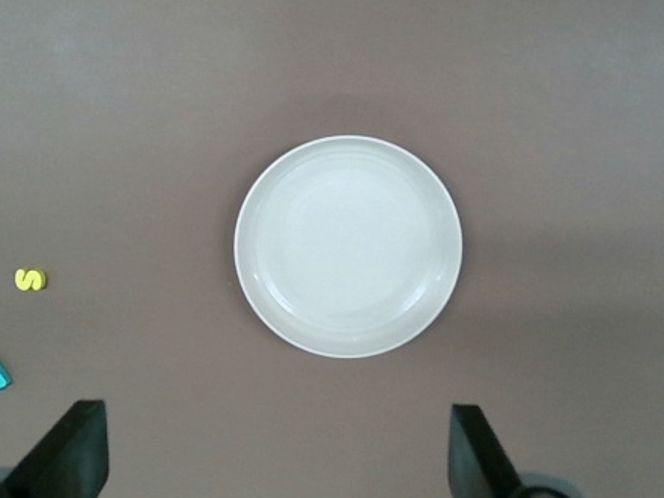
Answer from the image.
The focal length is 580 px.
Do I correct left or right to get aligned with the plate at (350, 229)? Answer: right
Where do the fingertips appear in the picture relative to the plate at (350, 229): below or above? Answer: below
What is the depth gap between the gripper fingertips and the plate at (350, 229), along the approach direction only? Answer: 14.2 in
